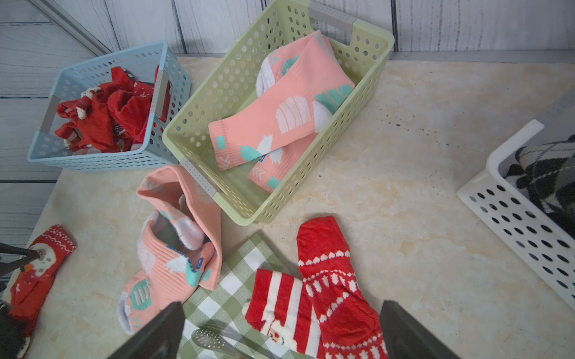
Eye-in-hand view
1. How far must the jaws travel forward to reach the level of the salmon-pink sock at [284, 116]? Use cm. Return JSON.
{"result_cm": 25.1}
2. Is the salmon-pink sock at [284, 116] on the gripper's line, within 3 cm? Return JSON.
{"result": false}
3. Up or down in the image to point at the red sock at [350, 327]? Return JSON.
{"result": "down"}
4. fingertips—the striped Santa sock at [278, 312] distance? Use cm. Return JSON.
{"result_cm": 19.3}
